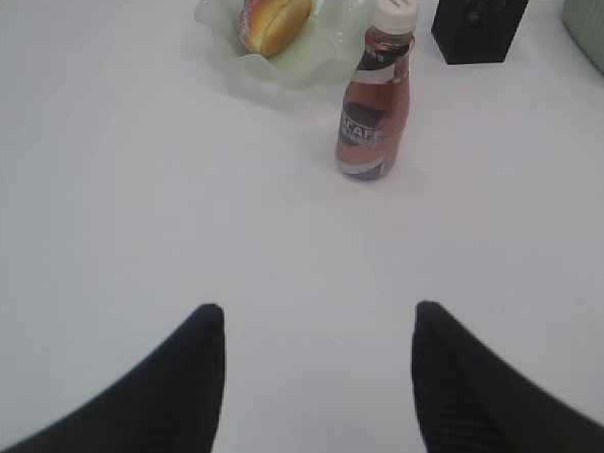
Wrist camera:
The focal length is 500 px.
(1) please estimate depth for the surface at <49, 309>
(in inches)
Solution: In this image, the depth of the surface at <49, 309> is roughly 13.9 inches.
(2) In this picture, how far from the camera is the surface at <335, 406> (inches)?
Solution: The camera's distance to the surface at <335, 406> comes out to 12.8 inches.
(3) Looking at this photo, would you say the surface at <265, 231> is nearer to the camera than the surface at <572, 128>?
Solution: Yes
